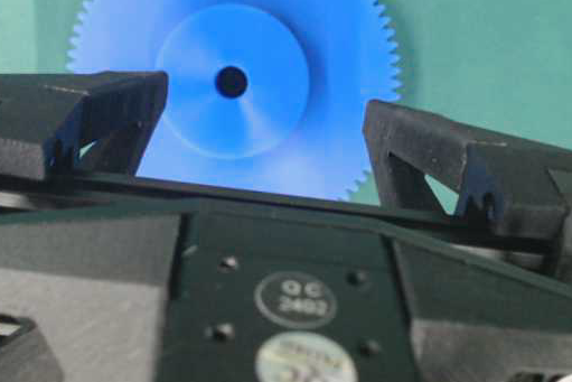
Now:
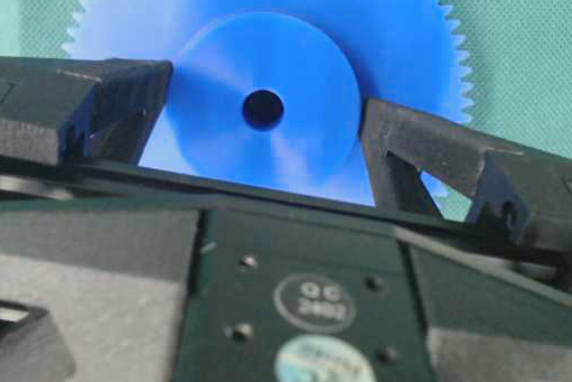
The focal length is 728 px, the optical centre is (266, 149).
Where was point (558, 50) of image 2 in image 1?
[468, 27]
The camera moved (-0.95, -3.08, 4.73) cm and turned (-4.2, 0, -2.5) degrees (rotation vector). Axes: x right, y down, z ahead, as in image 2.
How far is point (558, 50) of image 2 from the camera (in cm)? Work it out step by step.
In image 1: (468, 27)
Lens distortion: small
With the camera's turn undone = (468, 27) rotated by (4.2, 0, 2.5) degrees = (477, -19)
Shift in x = 477 - 558 = -81 px
Pixels from centre = 477 - 266 = 211 px
Depth = (focal length * move right - pixels from centre * move ahead) / shift = (728 * (-0.95) - 211 * 4.73) / (-81) = (-691.6 - 998.03) / (-81) = -1689.63 / (-81) = 20.9 cm
